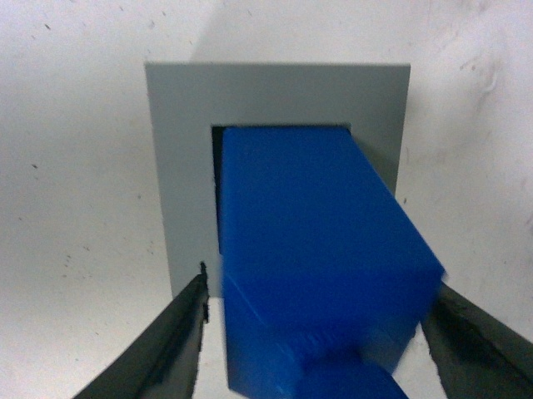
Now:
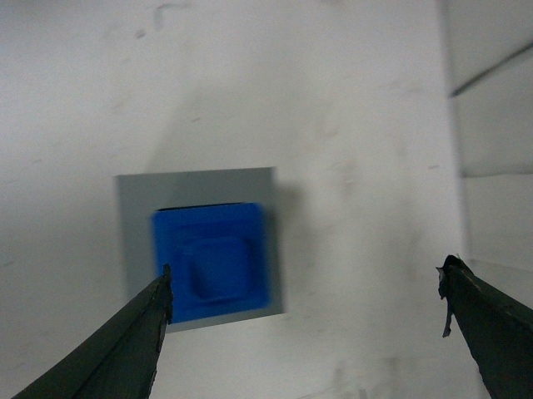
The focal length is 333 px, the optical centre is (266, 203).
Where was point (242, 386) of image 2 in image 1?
hidden
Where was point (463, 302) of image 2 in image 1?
on the gripper
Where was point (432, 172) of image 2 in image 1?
out of view
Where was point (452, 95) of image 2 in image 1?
out of view
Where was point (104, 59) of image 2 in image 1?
out of view
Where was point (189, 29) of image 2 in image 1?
out of view
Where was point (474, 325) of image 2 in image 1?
on the gripper
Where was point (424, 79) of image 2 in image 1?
out of view
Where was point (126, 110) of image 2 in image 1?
out of view
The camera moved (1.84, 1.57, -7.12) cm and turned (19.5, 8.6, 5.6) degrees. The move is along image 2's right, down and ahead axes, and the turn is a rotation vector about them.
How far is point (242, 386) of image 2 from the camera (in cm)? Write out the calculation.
In image 1: hidden, so can't triangulate
Estimated depth ≈ 27.5 cm
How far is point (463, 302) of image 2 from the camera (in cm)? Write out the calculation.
In image 1: it moves with the camera, so can't triangulate
Estimated depth ≈ 9.1 cm
